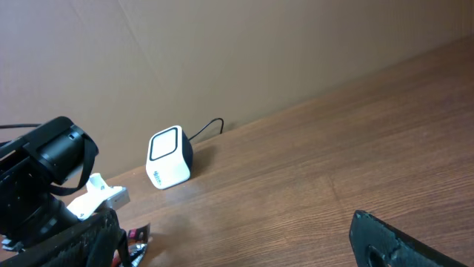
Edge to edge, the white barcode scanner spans 104 mm.
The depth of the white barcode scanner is 520 mm.
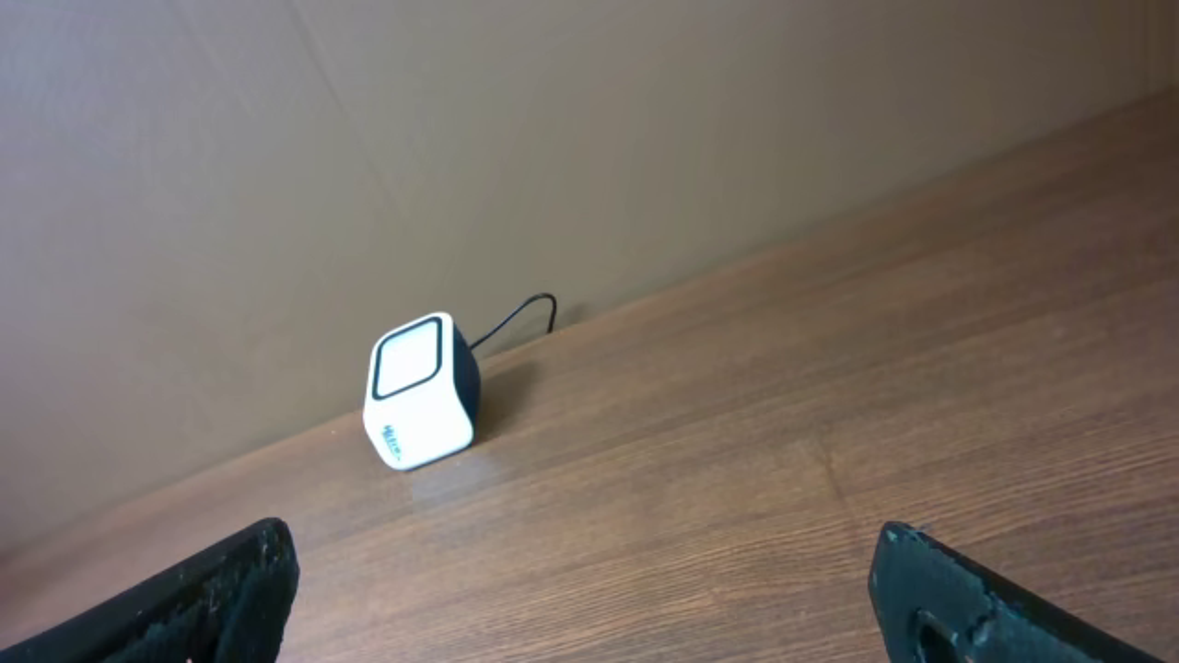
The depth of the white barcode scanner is 521 mm.
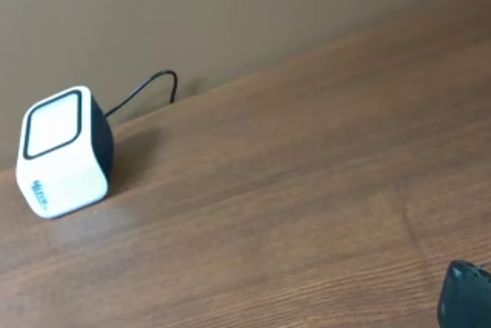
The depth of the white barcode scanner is 522 mm.
